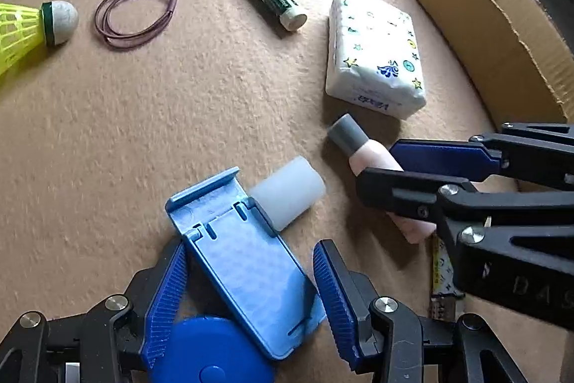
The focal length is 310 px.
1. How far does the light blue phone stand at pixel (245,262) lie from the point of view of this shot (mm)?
114 millimeters
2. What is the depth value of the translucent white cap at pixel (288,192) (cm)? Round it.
13 centimeters
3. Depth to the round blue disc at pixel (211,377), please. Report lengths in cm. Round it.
9 centimeters
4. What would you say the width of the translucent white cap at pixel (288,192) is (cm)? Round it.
3 centimeters
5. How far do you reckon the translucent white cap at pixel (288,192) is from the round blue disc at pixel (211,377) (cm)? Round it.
8 centimeters
